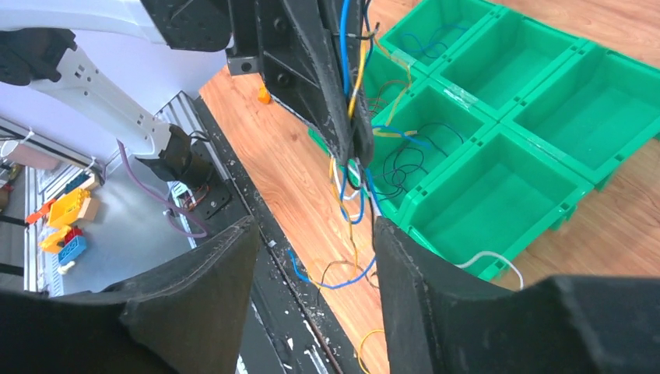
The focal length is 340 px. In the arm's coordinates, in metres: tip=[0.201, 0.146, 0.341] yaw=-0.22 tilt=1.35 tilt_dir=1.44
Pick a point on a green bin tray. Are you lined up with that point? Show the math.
Green bin tray: at (505, 192)
Going straight down, the gripper lands at: (425, 306)
Gap right in the image ≈ 0.121 m
Gap up in the image ≈ 0.135 m
Image right, in the arm's axes = (cos(yaw), sin(yaw)) = (cos(-0.22), sin(-0.22)) = (0.976, -0.218)
Image up, in the arm's axes = (-sin(yaw), cos(yaw)) = (0.218, 0.976)
Move = gap right * image right + gap up * image up = 0.121 * (0.976, -0.218) + 0.135 * (0.218, 0.976) = (0.148, 0.105) m
Goal = tip + move = (0.201, 0.146) + (0.148, 0.105) = (0.349, 0.251) m
Length of the move = sqrt(0.148^2 + 0.105^2) = 0.181 m
Lined up (within 0.02 m)? 0.181 >= 0.02, so no
